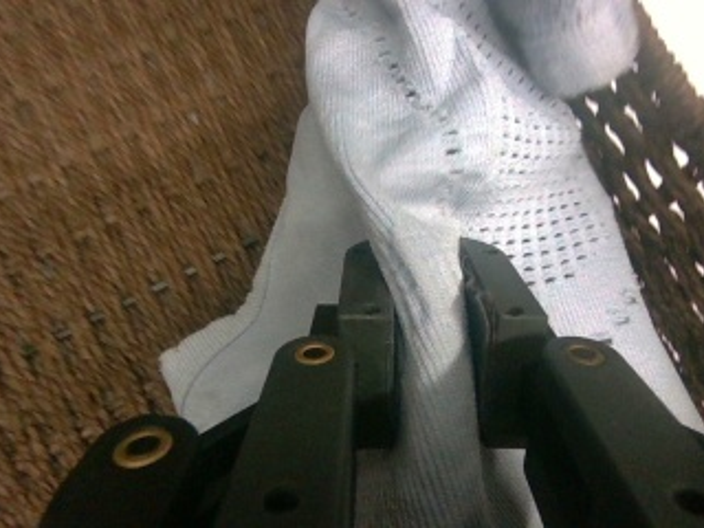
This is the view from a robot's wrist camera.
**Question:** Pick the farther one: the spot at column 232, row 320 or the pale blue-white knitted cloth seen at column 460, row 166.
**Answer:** the spot at column 232, row 320

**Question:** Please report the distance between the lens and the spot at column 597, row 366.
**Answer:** approximately 6.7 cm

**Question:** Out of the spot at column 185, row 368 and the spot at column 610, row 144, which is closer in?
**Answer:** the spot at column 610, row 144

